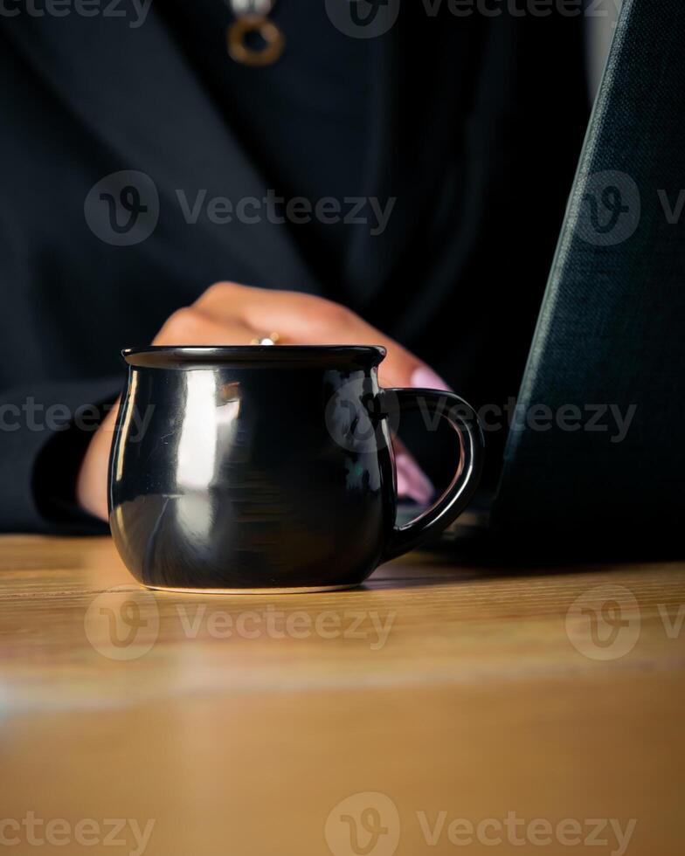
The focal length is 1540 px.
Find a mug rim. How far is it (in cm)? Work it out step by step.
Position in the image: (252, 355)
Opposite edges: (121, 353), (384, 353)
Span in the image = 384 - 121 = 263 px
True span ~ 7.7 cm
Distance = focal length * true span / span in the image = 1540 * 7.7 / 263 = 45.1 cm
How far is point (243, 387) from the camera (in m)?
0.451
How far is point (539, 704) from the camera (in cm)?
36.0
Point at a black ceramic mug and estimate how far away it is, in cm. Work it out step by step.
Position in the image: (269, 468)
Opposite edges: (109, 473), (481, 458)
Span in the image = sqrt((481 - 109)**2 + (473 - 458)**2) = 372 px
True span ~ 10.9 cm
Distance = focal length * true span / span in the image = 1540 * 10.9 / 372 = 45.1 cm
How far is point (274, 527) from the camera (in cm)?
44.4
